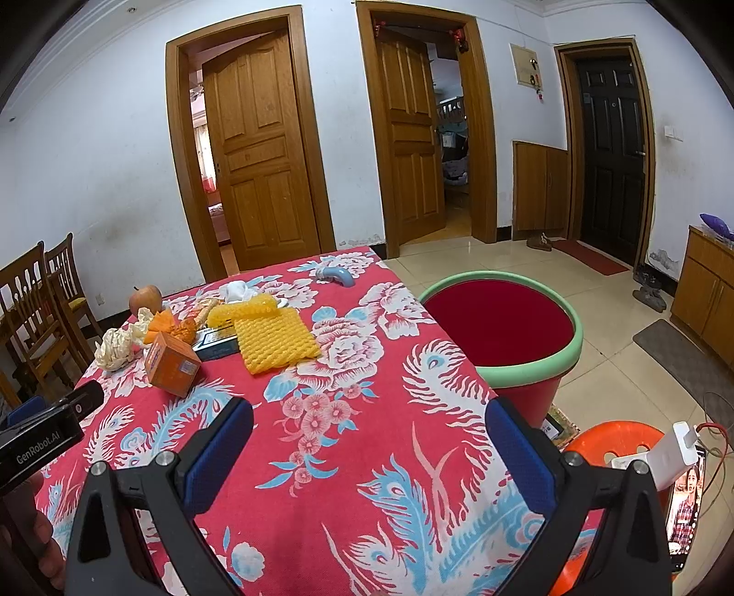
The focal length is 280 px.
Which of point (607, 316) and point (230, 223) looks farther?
point (230, 223)

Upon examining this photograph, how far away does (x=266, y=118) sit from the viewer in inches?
61.79

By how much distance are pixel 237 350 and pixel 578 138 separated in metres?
3.02

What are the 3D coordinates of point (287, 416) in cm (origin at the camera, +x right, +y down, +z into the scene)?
(-6.6, 7.9, 21.2)

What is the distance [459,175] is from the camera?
3411mm

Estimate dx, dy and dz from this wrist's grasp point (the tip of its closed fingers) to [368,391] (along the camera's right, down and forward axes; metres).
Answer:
(-0.002, 0.024, 0.098)

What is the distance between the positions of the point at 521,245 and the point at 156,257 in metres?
2.88

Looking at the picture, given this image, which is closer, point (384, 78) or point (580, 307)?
point (580, 307)

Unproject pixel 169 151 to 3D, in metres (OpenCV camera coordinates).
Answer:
(-1.311, -1.098, 1.261)

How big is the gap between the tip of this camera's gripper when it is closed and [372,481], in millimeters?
72

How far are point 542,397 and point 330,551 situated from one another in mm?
270

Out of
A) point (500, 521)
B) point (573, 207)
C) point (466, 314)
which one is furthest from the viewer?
point (573, 207)

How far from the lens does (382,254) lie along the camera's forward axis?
2.02 m

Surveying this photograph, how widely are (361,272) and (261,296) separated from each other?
185mm

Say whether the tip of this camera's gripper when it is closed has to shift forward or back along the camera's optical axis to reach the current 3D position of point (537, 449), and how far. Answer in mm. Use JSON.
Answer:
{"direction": "back", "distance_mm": 60}

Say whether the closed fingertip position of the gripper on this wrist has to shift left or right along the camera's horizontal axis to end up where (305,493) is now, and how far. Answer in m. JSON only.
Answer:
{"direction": "left", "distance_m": 0.042}

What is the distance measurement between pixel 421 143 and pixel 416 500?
2.55m

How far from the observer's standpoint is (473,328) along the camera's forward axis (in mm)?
468

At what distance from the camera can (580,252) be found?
1.89 metres

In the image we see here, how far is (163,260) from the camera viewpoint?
63.68 inches

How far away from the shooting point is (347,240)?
1912mm

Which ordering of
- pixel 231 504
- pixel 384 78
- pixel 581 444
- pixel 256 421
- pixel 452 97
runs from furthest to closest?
1. pixel 452 97
2. pixel 384 78
3. pixel 581 444
4. pixel 256 421
5. pixel 231 504

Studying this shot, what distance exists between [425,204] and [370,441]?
249.6cm

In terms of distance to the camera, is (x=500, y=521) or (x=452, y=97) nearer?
(x=500, y=521)

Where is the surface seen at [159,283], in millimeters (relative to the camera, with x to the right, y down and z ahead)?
(-1572, -267, 1686)

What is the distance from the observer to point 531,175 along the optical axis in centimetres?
187.9

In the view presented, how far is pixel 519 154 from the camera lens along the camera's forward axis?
1775mm
